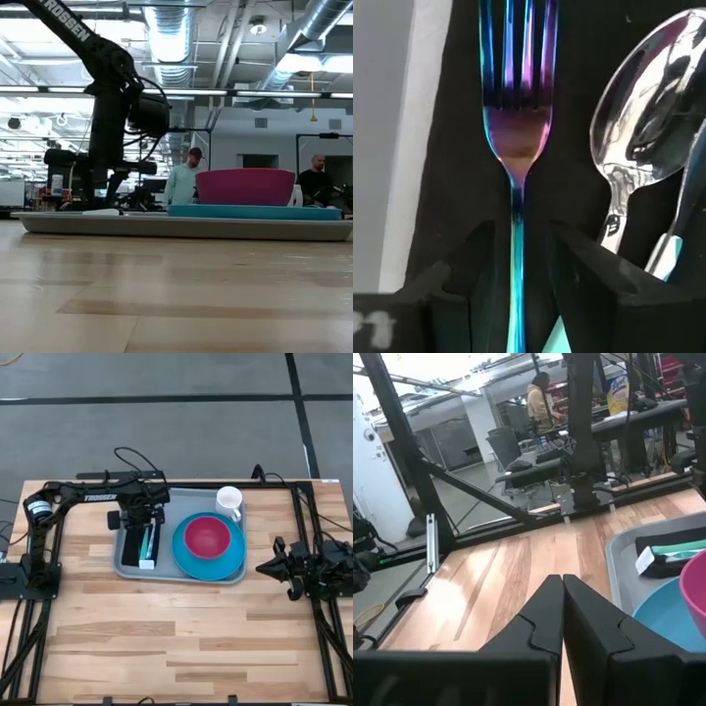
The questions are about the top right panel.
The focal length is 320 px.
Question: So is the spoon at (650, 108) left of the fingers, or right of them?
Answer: Right

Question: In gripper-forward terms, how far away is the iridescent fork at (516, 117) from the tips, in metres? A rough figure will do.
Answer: 0.02 metres

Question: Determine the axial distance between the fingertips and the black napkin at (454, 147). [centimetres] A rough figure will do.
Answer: 2 centimetres

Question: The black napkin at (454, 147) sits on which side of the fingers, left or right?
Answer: Left

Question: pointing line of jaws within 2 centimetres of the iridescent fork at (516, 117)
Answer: No

